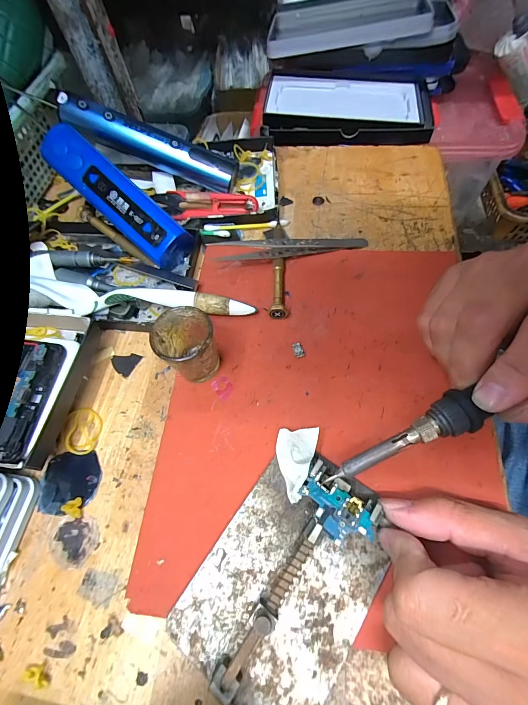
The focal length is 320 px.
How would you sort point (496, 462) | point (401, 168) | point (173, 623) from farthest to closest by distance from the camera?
point (401, 168) → point (496, 462) → point (173, 623)

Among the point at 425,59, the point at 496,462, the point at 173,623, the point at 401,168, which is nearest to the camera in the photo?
the point at 173,623

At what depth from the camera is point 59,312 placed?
24.0 cm

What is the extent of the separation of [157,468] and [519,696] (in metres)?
0.185

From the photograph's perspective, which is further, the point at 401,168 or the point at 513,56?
the point at 513,56

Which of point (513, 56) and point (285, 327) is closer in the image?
point (285, 327)

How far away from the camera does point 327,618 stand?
161 mm

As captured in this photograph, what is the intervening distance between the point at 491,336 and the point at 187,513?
7.45 inches

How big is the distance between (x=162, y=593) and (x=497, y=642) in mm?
150

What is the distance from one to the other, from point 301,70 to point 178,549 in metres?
0.498

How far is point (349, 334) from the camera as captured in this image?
23.4 cm

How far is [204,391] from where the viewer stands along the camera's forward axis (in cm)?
22.1

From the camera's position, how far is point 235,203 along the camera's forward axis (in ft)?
0.948

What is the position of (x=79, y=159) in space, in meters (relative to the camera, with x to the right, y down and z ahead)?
(-0.140, -0.146, 0.245)

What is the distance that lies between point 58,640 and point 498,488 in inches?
9.99

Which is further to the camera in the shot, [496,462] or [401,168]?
[401,168]

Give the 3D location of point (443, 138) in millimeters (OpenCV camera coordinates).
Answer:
(213, -253, 382)

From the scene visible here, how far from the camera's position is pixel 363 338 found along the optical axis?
0.761ft

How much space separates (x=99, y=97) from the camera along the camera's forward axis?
287 millimetres

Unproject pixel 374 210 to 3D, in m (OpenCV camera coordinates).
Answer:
(0.100, -0.129, 0.292)

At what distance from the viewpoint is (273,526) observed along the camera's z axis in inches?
7.09

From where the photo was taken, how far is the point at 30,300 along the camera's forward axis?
232 millimetres

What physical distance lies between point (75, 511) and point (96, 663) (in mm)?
75
